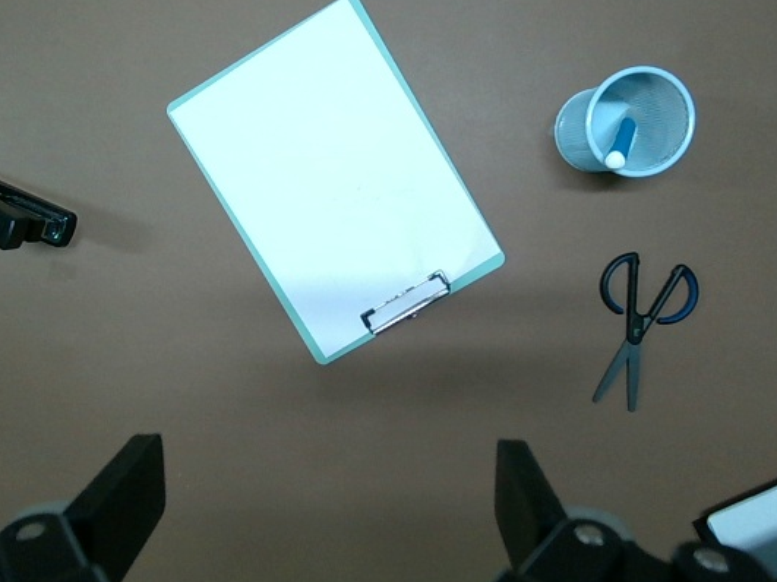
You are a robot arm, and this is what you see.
Input: Suppose the arm on whichever side of the frame is closer handles the scissors at pixel (627,357). Is that the left-side arm?
A. yes
B. no
Output: B. no
Input: If the image were flipped top to bottom before planning, on which side, left or right, would the blue marker at pixel (618,155) appear?
A. right
B. left
Output: A. right
Input: If a horizontal line sweeps up the photo from its bottom edge, which would it touch first, the scissors at pixel (627,357) or the blue marker at pixel (618,155)?
A. the scissors
B. the blue marker
Output: A. the scissors
